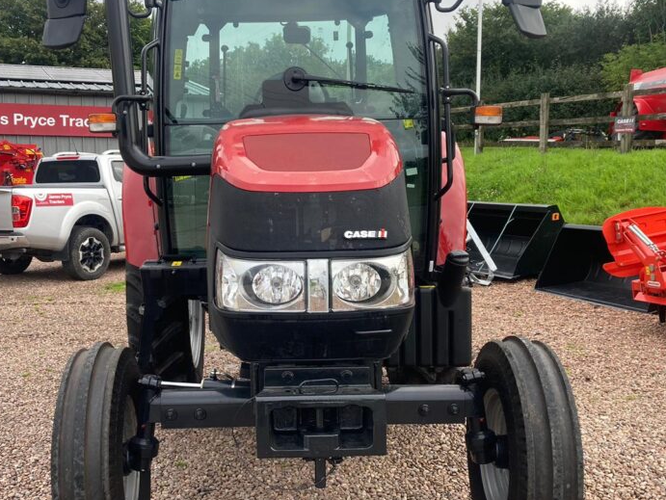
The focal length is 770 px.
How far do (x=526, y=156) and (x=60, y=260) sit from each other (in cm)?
946

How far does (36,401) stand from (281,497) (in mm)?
2384

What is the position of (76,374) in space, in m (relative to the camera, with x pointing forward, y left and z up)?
(2.69, 0.92, -0.45)

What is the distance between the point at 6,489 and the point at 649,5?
41691 mm

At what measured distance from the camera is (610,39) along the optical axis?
131ft

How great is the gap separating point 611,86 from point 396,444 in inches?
1310

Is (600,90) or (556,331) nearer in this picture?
(556,331)

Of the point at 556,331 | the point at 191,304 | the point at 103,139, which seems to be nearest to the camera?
the point at 191,304

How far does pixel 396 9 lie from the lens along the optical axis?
3.70 metres

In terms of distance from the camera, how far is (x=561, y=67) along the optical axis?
3795cm

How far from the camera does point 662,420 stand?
186 inches

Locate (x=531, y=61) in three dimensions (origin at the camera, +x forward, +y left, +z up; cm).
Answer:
(3977, -1008, 963)

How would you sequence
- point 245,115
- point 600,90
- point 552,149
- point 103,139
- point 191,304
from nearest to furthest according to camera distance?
point 245,115 < point 191,304 < point 552,149 < point 103,139 < point 600,90

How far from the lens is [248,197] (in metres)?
2.55

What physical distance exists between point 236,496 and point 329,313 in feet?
4.90

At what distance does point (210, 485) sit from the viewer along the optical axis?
147 inches

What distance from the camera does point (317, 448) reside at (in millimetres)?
2595

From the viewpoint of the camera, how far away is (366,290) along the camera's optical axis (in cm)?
256

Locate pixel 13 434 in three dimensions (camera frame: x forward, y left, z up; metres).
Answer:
(4.49, 1.93, -1.11)

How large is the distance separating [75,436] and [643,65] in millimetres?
35349

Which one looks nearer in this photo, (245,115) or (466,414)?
(466,414)

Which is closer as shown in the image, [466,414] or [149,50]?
[466,414]

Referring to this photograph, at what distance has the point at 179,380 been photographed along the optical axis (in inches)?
157
